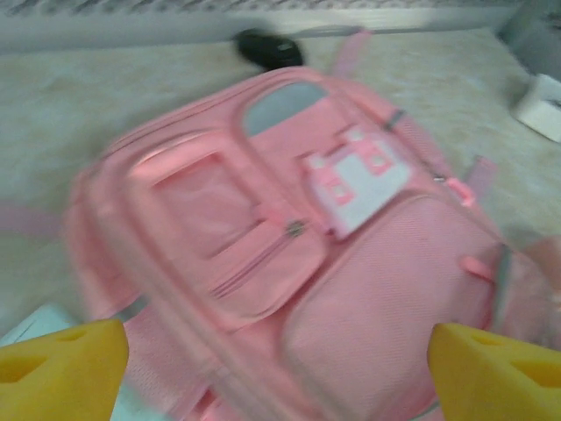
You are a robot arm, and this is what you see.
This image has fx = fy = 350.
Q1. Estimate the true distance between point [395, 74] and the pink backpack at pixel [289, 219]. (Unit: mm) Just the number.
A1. 356

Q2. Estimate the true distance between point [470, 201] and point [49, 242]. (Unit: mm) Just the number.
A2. 423

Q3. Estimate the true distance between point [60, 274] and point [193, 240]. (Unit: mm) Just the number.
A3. 124

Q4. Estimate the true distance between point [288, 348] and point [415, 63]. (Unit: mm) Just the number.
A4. 501

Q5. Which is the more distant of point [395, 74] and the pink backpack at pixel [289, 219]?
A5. point [395, 74]

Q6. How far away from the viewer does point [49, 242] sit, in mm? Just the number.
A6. 301

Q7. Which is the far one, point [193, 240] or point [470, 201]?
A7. point [470, 201]

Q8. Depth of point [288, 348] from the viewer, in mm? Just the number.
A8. 248

